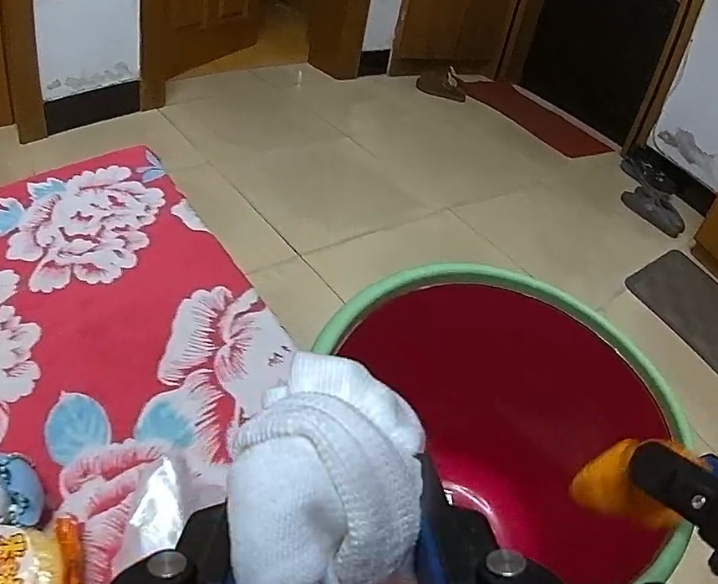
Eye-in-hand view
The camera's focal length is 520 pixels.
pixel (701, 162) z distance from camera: 73.8 in
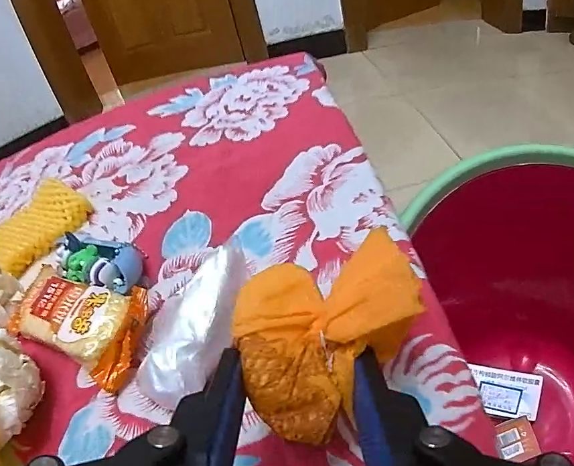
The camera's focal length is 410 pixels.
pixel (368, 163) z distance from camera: 9.7 in
